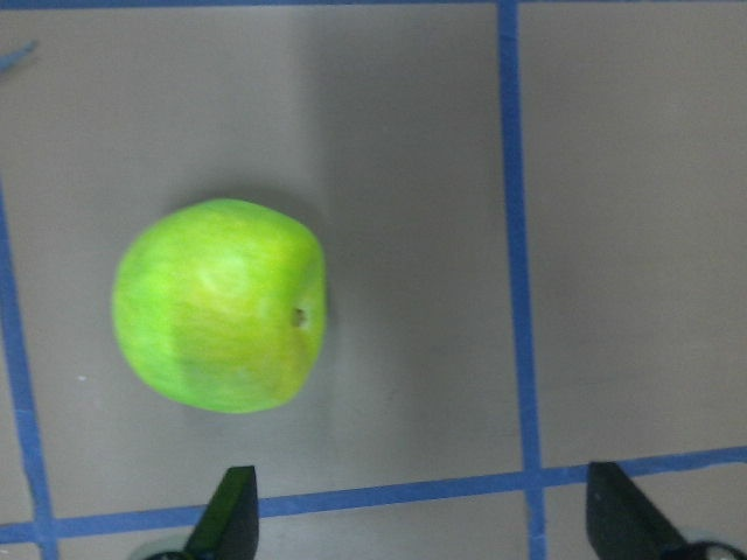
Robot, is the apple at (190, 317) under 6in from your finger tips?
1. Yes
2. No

1. Yes

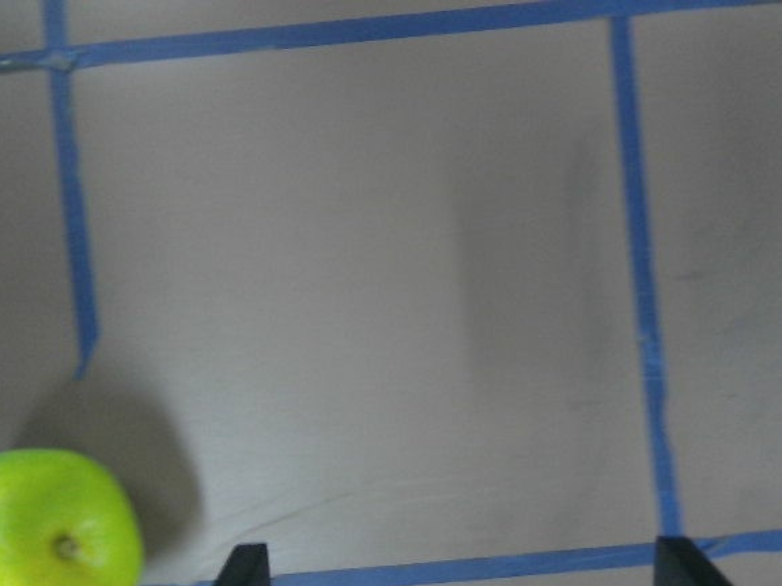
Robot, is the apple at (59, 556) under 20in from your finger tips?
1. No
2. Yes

2. Yes

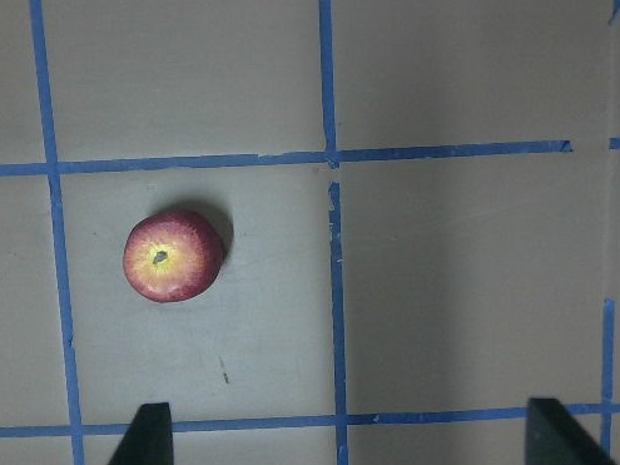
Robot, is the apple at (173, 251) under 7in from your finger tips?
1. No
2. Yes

1. No

